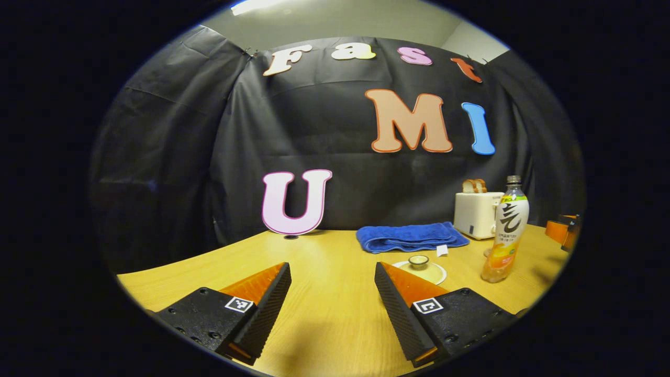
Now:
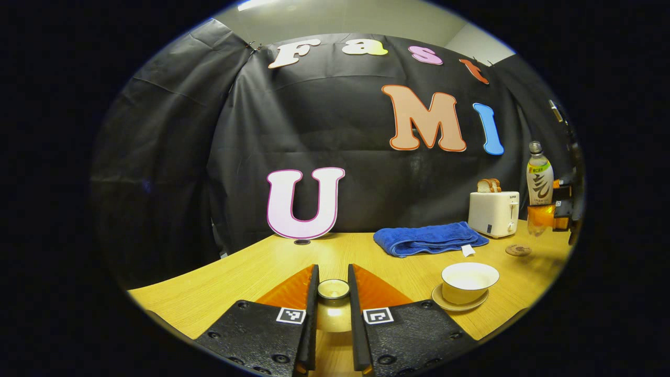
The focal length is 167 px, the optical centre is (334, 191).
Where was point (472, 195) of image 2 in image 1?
[457, 195]
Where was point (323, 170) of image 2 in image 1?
[312, 172]
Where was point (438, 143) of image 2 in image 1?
[422, 145]
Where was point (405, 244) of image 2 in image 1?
[380, 241]
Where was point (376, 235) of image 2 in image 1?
[358, 232]
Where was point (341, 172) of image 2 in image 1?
[328, 173]
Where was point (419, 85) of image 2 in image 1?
[405, 87]
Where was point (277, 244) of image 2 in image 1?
[267, 239]
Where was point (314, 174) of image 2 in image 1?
[304, 175]
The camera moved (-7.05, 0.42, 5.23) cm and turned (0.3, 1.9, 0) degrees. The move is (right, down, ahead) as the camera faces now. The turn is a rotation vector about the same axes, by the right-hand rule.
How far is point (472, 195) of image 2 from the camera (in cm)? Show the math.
Same point in image 1: (457, 195)
Lens distortion: too large to triangulate
Depth ≈ 50.3 cm
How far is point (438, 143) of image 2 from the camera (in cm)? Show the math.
Same point in image 1: (422, 145)
Lens distortion: too large to triangulate
Depth ≈ 52.3 cm
